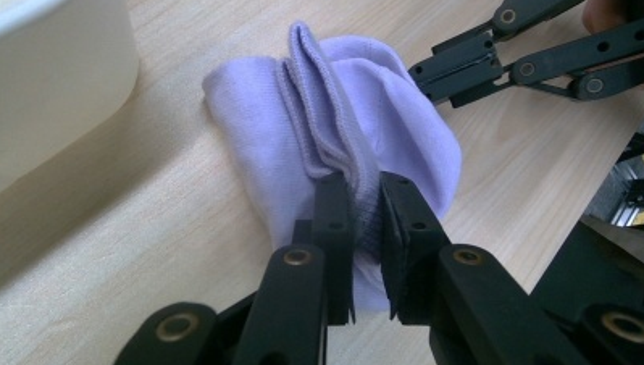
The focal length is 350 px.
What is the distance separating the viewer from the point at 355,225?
9.7 centimetres

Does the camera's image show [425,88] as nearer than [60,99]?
No

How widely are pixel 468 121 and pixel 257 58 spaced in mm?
116

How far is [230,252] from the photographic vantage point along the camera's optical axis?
0.438 feet

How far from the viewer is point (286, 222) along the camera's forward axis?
10.9 cm

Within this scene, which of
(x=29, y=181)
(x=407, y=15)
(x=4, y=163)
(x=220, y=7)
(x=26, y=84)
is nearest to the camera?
(x=26, y=84)

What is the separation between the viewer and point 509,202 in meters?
0.184

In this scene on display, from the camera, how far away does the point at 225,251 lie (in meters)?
0.133

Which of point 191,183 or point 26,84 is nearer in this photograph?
point 26,84

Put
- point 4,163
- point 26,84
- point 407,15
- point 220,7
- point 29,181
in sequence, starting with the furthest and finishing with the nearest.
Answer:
point 407,15, point 220,7, point 29,181, point 4,163, point 26,84

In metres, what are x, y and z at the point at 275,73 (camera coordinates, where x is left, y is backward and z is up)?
(0.015, -0.114, 0.035)

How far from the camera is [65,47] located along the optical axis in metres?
0.065

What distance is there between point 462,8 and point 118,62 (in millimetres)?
165

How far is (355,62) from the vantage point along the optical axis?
0.397 ft

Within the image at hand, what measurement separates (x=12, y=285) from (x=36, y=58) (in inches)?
3.40

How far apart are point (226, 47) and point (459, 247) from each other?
0.114 metres

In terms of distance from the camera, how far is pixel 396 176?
0.101 metres

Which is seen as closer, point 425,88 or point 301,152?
point 301,152

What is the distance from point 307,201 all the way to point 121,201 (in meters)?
0.066

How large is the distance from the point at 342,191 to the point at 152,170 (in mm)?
74

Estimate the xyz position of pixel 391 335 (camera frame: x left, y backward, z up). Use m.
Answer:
(-0.031, -0.156, -0.068)

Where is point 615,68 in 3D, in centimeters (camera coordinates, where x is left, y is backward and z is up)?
(-10.2, -11.9, 4.0)

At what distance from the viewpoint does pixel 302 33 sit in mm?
99
